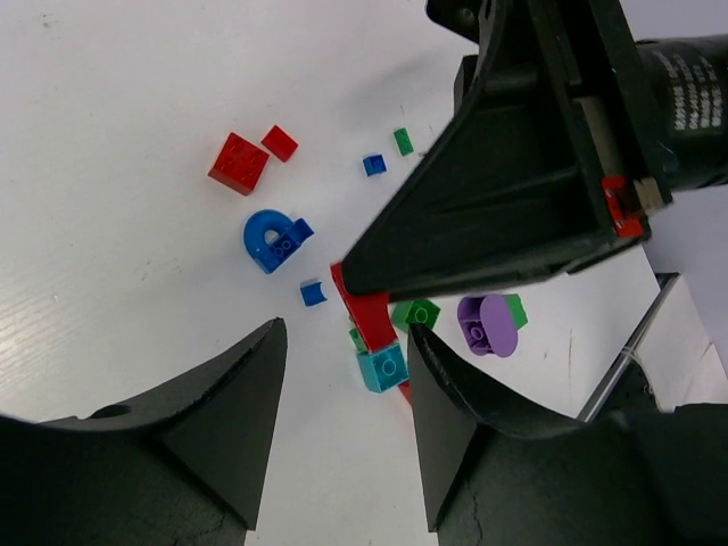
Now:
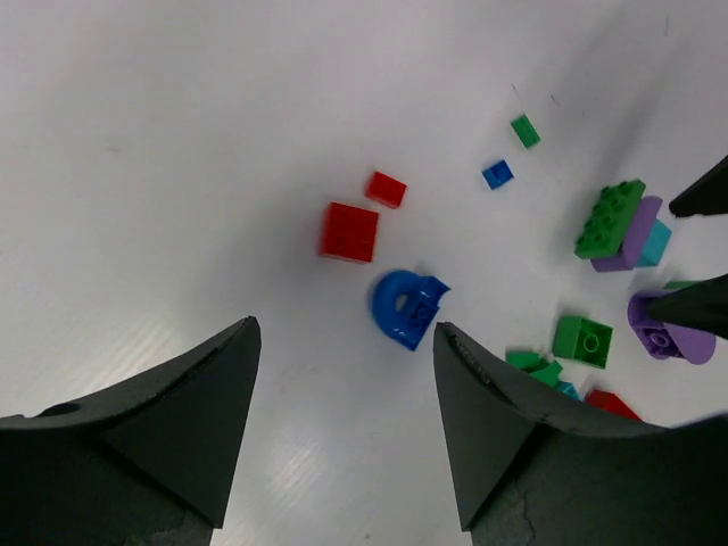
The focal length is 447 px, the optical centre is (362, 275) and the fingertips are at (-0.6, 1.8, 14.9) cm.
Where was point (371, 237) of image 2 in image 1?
[257, 172]
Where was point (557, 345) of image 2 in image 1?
[396, 311]
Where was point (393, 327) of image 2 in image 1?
[256, 247]
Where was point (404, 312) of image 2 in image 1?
[270, 241]
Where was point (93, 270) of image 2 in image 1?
out of view
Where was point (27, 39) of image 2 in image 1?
out of view
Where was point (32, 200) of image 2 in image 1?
out of view
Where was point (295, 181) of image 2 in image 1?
[205, 109]
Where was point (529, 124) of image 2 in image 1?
[407, 137]
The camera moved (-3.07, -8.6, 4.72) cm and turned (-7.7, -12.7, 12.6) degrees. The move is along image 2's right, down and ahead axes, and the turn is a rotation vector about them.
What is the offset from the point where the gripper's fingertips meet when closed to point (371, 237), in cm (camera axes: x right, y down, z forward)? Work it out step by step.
Match in image 1: (257, 172)
Lens distortion: small
Without the rotation = (257, 172) rotated by (7.7, 12.7, -12.6) degrees = (329, 126)
Disparity in y = 126 - 237 = -111 px
Pixels from centre = 126 - 275 = -149 px
Depth = (focal length · move down - pixels from centre · move ahead) / disparity = (447 · (-8.6) - (-149) · 4.72) / (-111) = (-3844.2 - (-703.28)) / (-111) = -3140.92 / (-111) = 28.3 cm
Right of the camera = (x - centre x) · depth / focal length = (371 - 362) · 28.3 / 447 = 0.6 cm
Down from the camera = (y - centre y) · depth / focal length = (237 - 275) · 28.3 / 447 = -2.4 cm
Offset = (right, down, depth) - fingertips = (0.6, -2.4, 28.3) - (-0.6, 1.8, 14.9) = (1.2, -4.2, 13.4) cm
Between the fingers? no
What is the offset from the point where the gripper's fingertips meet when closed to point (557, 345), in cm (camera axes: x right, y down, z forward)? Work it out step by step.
Match in image 1: (396, 311)
Lens distortion: small
Without the rotation = (396, 311) rotated by (7.7, 12.7, -12.6) degrees = (499, 231)
Disparity in y = 231 - 345 = -114 px
Pixels from centre = 231 - 275 = -44 px
Depth = (focal length · move down - pixels from centre · move ahead) / disparity = (447 · (-8.6) - (-44) · 4.72) / (-114) = (-3844.2 - (-207.68)) / (-114) = -3636.52 / (-114) = 31.9 cm
Right of the camera = (x - centre x) · depth / focal length = (557 - 362) · 31.9 / 447 = 13.9 cm
Down from the camera = (y - centre y) · depth / focal length = (345 - 275) · 31.9 / 447 = 5.0 cm
Offset = (right, down, depth) - fingertips = (13.9, 5.0, 31.9) - (-0.6, 1.8, 14.9) = (14.5, 3.2, 17.0) cm
Between the fingers? no
